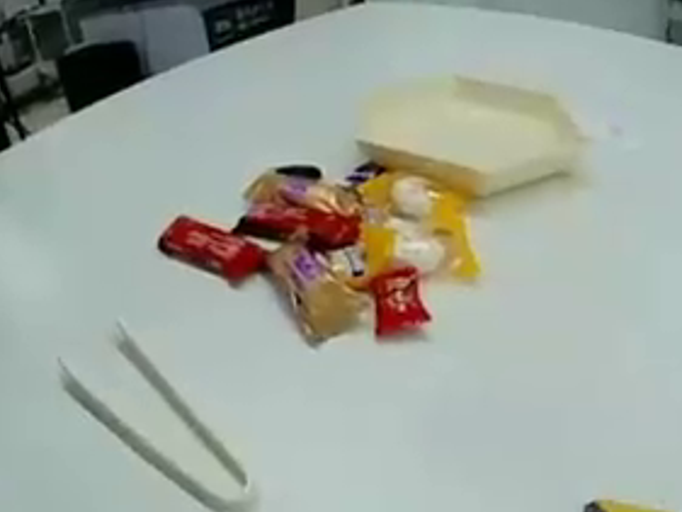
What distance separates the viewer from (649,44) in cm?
79.9

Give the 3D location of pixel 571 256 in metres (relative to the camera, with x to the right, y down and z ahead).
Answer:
(0.154, -0.001, 0.318)

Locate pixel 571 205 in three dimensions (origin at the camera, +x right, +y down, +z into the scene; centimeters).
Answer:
(17.9, -4.0, 36.8)

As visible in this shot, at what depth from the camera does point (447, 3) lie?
2390 millimetres

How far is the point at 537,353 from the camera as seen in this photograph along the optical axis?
0.26 metres

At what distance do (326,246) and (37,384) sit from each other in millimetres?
202

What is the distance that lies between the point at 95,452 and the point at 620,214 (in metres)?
0.39

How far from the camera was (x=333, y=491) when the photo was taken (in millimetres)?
204

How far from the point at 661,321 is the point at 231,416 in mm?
251

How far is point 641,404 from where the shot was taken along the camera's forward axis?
0.722ft

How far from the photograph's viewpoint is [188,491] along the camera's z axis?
0.20 metres

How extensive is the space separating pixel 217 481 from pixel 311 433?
5.0 cm

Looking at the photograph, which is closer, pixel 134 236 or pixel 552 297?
pixel 552 297

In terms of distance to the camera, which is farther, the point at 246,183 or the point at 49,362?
the point at 246,183

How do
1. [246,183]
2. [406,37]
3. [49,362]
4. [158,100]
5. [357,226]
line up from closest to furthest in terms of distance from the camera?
[49,362] → [357,226] → [246,183] → [158,100] → [406,37]

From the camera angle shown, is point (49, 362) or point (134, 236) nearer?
point (49, 362)

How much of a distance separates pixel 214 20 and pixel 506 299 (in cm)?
226.2

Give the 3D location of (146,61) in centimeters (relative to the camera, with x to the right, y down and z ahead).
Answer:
(-99.8, -104.0, 242.7)

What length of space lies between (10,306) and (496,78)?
0.60 metres

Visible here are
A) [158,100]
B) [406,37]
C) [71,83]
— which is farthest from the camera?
[71,83]

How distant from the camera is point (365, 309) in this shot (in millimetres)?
284

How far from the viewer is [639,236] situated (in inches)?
12.99

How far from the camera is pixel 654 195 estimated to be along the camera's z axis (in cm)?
37.2
